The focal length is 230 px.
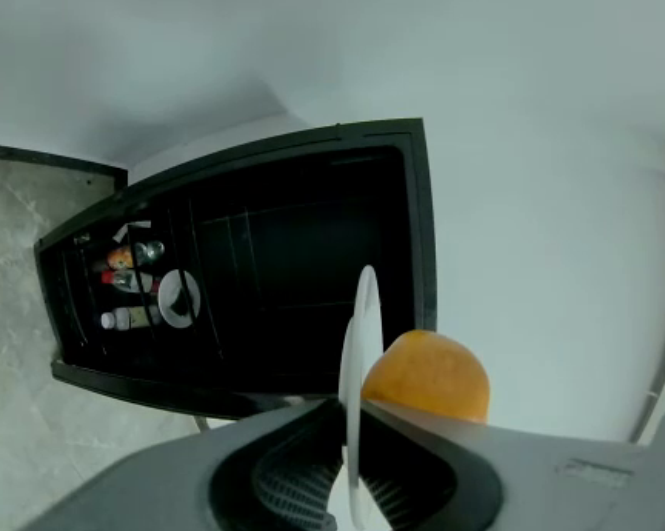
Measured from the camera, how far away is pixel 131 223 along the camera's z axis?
1.377ft

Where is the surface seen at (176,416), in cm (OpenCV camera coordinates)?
(-73.5, 68.0, 82.9)

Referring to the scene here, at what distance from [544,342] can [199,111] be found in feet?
4.504

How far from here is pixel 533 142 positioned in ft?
1.843

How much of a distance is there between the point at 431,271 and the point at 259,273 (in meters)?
0.474

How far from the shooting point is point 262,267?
24.57 inches

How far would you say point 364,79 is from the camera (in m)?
0.562

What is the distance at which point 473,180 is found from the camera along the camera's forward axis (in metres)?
0.615

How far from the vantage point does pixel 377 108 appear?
1.979ft

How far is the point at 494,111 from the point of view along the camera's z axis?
561mm

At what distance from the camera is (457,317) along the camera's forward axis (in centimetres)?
68.2

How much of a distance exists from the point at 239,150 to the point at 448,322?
725mm

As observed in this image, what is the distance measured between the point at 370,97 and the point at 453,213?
41.4cm

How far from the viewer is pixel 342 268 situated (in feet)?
1.983

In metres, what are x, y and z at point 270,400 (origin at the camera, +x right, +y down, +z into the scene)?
(-0.091, 0.193, 0.295)

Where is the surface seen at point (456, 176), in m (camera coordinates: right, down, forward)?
(0.360, -0.270, 0.619)

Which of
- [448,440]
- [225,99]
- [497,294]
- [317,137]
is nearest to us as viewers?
[448,440]

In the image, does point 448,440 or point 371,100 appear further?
point 371,100

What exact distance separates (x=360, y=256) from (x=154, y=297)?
604mm

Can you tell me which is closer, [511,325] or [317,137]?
[317,137]

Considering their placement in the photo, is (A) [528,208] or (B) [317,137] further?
(A) [528,208]

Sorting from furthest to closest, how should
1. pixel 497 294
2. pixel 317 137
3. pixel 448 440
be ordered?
1. pixel 497 294
2. pixel 317 137
3. pixel 448 440

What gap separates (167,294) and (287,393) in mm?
406
